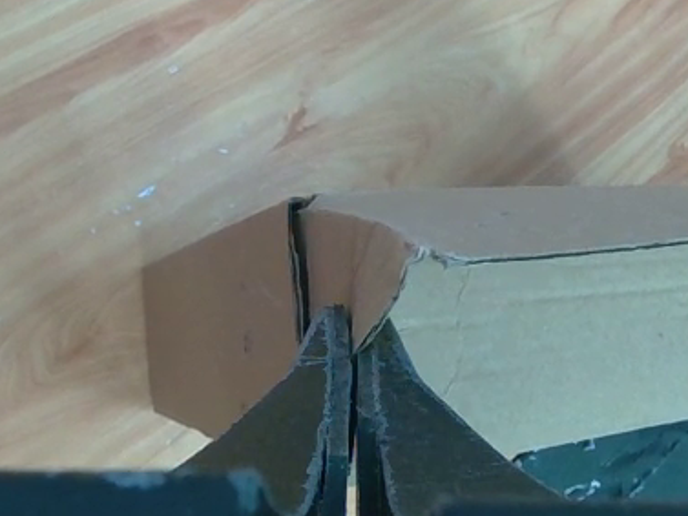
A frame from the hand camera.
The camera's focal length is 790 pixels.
### From the camera, how far is point 181,358?
28.0 cm

### In this picture, how far from the camera is point 654,24?
46.1 cm

### In this picture, how far from the camera is point 309,425?
9.0 cm

### How much is the distance from point 654,24 to point 489,301?
35.0 cm

